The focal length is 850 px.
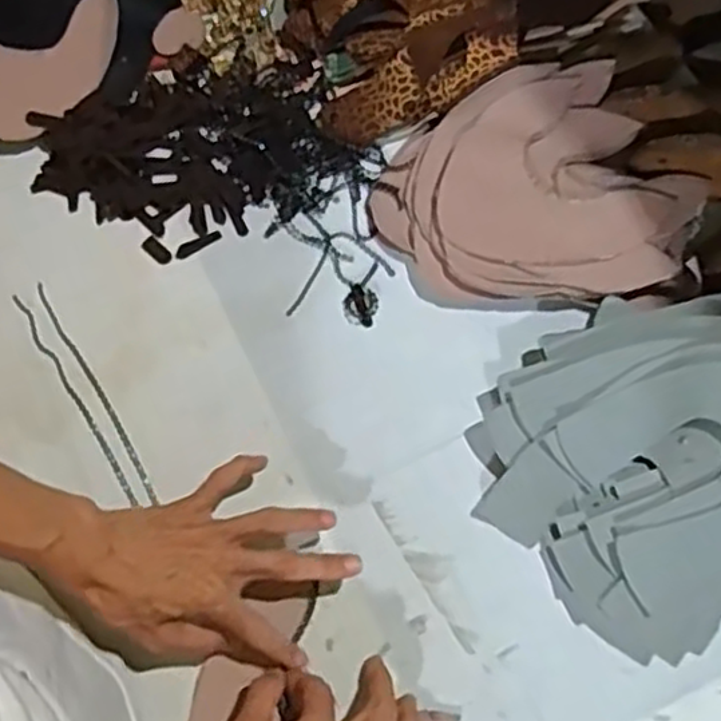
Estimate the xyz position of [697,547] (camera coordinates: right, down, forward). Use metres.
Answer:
(0.221, 0.122, 0.606)

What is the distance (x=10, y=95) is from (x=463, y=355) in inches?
17.39

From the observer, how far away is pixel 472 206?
691 millimetres

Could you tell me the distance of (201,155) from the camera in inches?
28.21

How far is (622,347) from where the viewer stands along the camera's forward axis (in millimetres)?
645

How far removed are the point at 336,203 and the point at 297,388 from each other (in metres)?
0.164

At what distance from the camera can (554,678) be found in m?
0.633

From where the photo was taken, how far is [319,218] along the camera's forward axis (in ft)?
2.341

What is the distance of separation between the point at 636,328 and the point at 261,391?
286 mm

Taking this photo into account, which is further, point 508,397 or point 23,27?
point 23,27

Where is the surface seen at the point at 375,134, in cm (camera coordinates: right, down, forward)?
(1.2, -19.1, 70.8)

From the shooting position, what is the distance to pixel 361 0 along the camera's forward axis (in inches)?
27.41

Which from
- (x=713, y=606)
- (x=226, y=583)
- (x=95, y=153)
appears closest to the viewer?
(x=226, y=583)

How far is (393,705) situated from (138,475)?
0.789ft

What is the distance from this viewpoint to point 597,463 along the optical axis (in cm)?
63.6

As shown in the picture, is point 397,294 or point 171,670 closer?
point 171,670

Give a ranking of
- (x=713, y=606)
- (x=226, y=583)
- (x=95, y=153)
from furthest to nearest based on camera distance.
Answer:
(x=95, y=153), (x=713, y=606), (x=226, y=583)

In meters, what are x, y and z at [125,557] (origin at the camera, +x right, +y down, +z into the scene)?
(-0.146, 0.122, 0.527)

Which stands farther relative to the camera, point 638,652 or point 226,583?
point 638,652

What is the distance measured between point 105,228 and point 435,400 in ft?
1.008

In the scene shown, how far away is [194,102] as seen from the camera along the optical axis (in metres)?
0.722

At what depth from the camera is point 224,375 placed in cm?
67.1

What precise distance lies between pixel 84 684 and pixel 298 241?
0.370 meters
